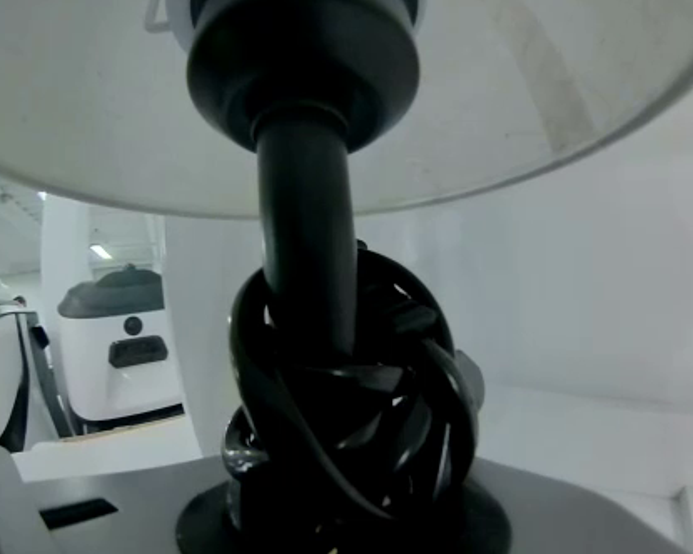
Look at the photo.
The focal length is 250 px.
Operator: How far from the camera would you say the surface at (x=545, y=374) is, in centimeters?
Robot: 17.1
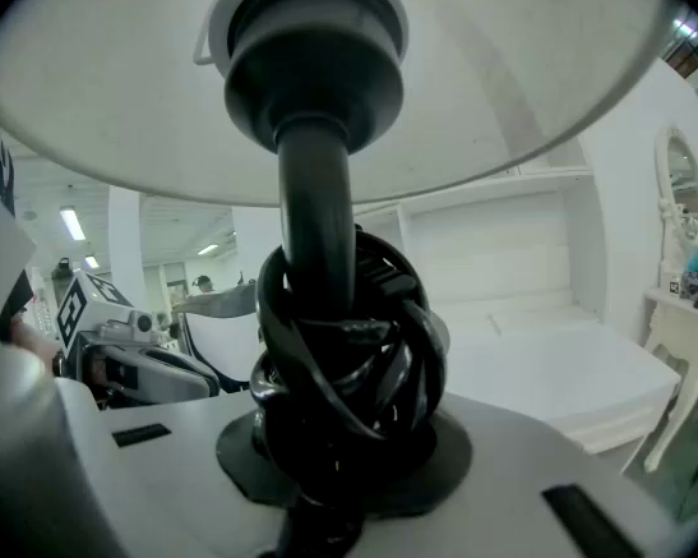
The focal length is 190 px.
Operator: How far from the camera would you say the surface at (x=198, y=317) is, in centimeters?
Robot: 73.6
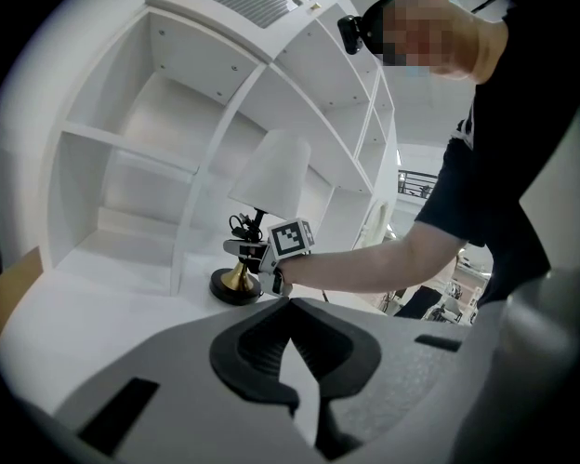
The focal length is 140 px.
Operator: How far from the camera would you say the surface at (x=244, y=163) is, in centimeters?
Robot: 45.8
